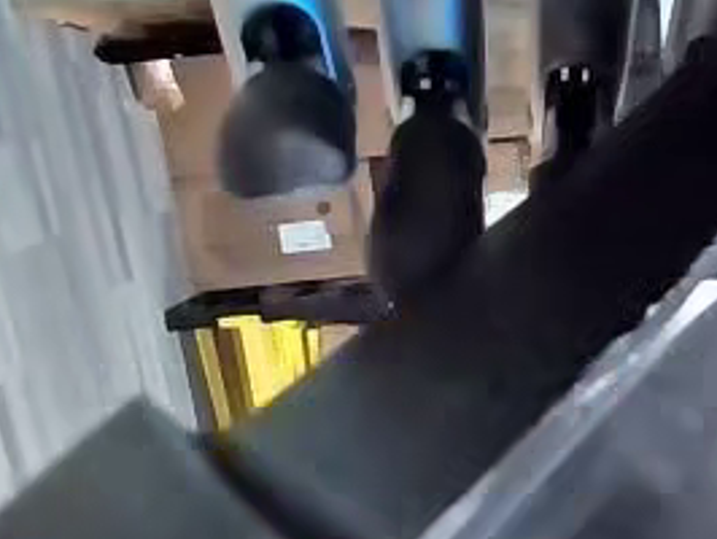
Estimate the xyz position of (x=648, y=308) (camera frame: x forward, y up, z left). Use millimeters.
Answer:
(78, -4, -28)

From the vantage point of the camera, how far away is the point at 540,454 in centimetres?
9.6

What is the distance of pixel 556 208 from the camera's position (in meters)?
0.087

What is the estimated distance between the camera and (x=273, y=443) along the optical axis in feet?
0.335

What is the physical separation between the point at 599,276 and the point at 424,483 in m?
0.033

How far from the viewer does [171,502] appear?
0.309 feet

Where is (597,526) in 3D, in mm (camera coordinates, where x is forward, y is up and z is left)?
(128, -42, -38)

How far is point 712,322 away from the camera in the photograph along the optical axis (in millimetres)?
129

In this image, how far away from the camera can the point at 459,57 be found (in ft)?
0.394

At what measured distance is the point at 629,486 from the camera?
0.425 feet

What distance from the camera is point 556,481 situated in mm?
120

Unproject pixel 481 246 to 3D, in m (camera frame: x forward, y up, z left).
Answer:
(0.088, 0.002, -0.013)

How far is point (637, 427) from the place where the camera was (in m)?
0.127
